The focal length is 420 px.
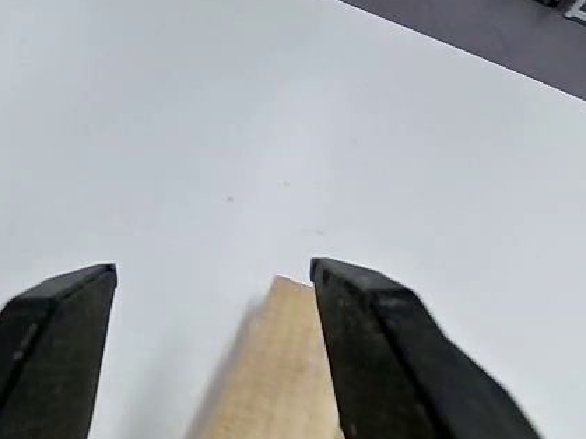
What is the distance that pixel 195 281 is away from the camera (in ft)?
0.563

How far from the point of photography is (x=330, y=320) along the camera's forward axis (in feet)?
0.303

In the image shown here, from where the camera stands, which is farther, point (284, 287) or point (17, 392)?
point (284, 287)

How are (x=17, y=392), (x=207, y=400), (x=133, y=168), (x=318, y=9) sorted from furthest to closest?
(x=318, y=9), (x=133, y=168), (x=207, y=400), (x=17, y=392)

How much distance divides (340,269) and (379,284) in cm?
1.6

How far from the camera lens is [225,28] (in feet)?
0.965

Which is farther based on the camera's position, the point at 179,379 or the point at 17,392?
the point at 179,379

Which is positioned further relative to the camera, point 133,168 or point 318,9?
point 318,9

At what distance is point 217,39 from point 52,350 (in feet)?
0.860

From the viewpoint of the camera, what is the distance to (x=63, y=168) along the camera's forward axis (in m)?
0.181

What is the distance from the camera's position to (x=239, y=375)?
0.449 feet

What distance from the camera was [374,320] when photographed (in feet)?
0.233

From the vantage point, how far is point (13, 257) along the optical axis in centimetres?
14.9

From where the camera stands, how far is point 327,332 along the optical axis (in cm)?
9.3

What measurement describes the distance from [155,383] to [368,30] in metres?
0.322

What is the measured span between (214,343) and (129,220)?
6.6cm

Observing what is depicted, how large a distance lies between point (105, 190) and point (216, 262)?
61 millimetres

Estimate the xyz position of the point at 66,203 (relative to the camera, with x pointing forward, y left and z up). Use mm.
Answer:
(171, 98, 7)

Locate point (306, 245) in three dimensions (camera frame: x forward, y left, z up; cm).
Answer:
(20.5, -0.6, -1.3)

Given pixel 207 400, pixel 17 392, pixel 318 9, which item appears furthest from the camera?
pixel 318 9

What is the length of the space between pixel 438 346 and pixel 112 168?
17.0cm

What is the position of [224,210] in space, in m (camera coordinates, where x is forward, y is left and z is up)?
(0.200, 0.033, 0.004)

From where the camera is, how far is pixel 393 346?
66 mm
